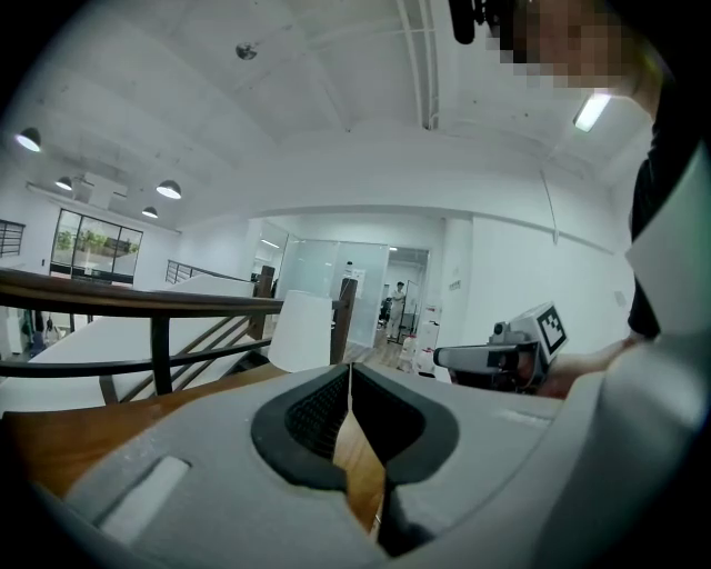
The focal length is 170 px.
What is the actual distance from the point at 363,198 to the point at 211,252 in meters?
3.971

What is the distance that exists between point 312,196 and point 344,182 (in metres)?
0.491

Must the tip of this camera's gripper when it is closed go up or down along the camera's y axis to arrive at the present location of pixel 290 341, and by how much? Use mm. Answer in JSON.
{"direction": "down", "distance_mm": 82}

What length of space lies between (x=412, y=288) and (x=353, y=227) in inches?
94.68

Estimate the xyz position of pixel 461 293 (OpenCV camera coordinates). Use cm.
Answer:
(123.0, 13.1, 174.0)

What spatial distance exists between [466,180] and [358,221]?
268.9 centimetres

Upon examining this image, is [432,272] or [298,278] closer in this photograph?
[432,272]

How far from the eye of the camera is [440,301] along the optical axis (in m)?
2.780

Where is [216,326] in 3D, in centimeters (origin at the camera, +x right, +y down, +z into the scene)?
(-188.4, 59.4, 186.4)

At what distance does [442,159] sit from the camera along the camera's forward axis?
5.428 feet

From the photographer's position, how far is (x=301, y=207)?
2.203 m

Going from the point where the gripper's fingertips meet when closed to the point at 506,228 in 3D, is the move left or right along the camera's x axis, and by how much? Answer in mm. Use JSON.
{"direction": "right", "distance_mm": 1638}

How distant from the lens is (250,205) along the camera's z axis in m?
2.638

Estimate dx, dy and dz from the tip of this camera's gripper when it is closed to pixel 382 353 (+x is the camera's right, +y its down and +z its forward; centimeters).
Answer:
(59.9, 149.7, 333.6)

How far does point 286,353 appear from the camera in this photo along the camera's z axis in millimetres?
354

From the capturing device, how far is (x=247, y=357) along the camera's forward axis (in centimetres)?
218.1

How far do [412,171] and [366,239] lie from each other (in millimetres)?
2204

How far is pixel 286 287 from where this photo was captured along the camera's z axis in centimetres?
440.6

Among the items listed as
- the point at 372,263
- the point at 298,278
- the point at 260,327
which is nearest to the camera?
the point at 260,327

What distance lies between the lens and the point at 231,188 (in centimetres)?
295.9

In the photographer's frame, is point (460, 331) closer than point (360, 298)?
Yes

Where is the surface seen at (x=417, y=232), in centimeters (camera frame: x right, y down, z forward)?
(140.1, -112.0, 355.5)

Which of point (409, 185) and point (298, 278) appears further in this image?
point (298, 278)

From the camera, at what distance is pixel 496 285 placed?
4.654 feet

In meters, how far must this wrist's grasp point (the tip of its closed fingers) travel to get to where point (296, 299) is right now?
0.306

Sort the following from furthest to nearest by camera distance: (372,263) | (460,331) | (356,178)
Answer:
(372,263) > (356,178) > (460,331)

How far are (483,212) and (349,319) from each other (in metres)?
1.949
